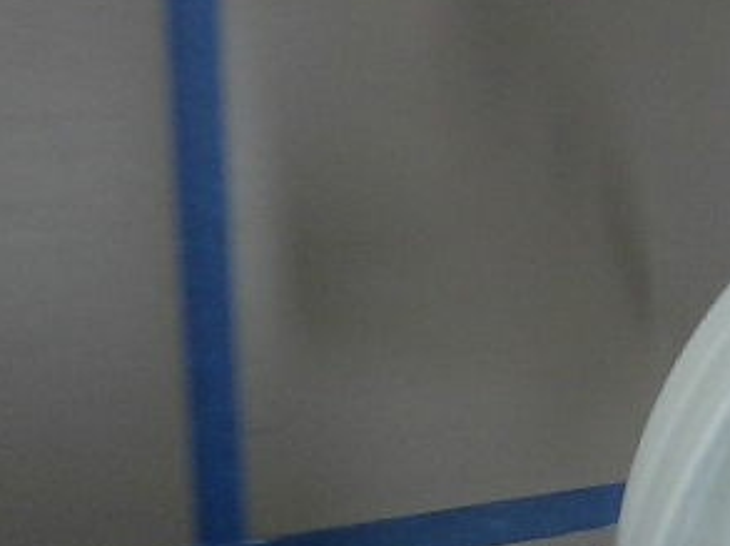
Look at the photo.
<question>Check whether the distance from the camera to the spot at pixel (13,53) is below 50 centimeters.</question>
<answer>yes</answer>
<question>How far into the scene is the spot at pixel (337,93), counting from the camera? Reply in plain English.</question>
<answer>Depth: 22.5 centimeters.</answer>
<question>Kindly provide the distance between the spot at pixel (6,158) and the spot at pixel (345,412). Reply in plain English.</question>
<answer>Straight line: 8.1 centimeters.</answer>
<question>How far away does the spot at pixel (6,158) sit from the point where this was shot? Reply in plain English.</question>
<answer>Its depth is about 22.2 centimeters.</answer>
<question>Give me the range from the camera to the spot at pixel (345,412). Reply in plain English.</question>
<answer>That's 23.9 centimeters.</answer>
